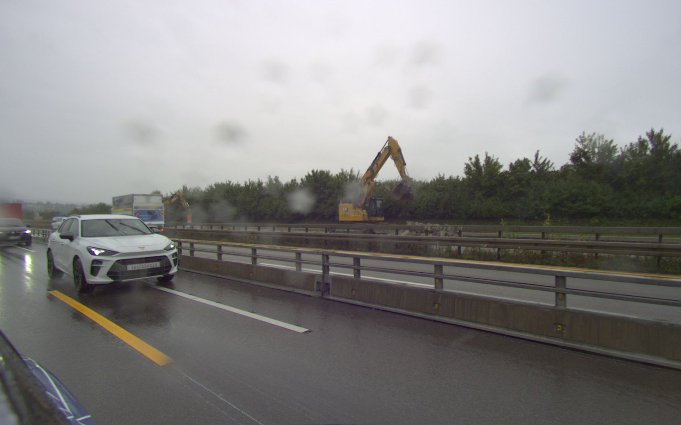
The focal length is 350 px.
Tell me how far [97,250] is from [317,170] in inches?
1800

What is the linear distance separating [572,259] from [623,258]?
1222mm

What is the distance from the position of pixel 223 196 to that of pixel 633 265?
6356 centimetres

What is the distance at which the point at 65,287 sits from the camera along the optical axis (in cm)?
764

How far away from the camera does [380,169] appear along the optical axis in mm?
31242

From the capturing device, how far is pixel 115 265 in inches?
301

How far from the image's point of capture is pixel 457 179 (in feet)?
131

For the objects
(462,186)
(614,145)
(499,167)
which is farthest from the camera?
(462,186)

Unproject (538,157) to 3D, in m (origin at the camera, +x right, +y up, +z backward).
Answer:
(20.34, 5.21, -35.42)

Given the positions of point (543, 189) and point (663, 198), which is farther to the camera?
point (543, 189)

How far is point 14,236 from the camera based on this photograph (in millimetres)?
20517

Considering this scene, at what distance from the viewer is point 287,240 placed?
19.1 metres

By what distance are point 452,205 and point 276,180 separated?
106 feet

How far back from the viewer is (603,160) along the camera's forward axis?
30.5 metres

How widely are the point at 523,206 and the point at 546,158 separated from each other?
209 inches

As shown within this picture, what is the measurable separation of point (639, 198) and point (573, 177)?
5416mm

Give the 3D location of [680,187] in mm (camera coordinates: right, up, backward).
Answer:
(26746, 1817, -27449)

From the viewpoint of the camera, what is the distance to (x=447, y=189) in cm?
4074

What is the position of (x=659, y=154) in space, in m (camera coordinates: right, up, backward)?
(26.58, 4.51, -29.05)

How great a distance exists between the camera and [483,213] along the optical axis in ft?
117

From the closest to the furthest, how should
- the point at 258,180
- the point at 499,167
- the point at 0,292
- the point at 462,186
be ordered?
the point at 0,292 < the point at 499,167 < the point at 462,186 < the point at 258,180

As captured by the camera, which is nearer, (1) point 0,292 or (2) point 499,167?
(1) point 0,292

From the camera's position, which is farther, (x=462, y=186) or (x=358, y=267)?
(x=462, y=186)
